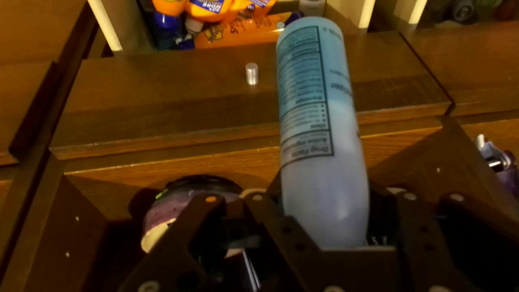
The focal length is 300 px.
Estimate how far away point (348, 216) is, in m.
0.13
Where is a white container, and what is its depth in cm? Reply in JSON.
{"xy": [323, 168], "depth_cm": 13.3}
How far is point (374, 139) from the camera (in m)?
0.27
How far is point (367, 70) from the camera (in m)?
0.30
